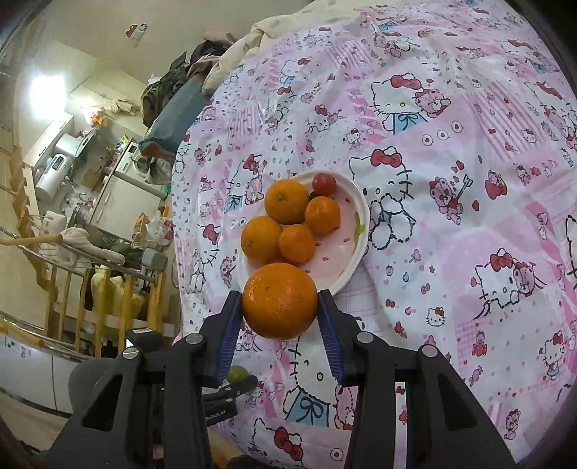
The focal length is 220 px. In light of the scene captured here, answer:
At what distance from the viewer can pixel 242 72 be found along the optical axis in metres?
0.578

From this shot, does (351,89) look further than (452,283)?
Yes

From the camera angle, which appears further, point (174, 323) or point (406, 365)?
point (174, 323)

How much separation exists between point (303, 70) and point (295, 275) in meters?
0.495

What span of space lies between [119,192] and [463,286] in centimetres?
285.7

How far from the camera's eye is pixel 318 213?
0.250 metres

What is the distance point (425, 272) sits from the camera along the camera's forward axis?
169 mm

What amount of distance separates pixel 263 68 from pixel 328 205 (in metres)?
0.545

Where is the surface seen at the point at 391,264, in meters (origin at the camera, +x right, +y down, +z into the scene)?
(0.106, 0.023, 0.190)

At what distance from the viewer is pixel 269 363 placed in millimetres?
251

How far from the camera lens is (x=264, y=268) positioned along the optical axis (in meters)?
0.120

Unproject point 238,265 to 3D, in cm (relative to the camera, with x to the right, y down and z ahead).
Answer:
(-6.0, 3.6, 31.7)

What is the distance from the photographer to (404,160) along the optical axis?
0.694 ft

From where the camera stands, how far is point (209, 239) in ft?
1.311

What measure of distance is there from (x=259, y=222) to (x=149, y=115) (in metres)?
0.912

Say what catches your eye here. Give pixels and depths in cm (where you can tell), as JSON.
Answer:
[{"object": "wooden railing", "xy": [82, 306]}, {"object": "white plate", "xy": [355, 249], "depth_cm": 21.7}, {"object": "cherry tomato", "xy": [324, 183], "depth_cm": 25.9}, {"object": "grape", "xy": [237, 374], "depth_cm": 24.5}]

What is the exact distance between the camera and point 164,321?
55.89 inches

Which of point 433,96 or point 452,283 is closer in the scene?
point 452,283
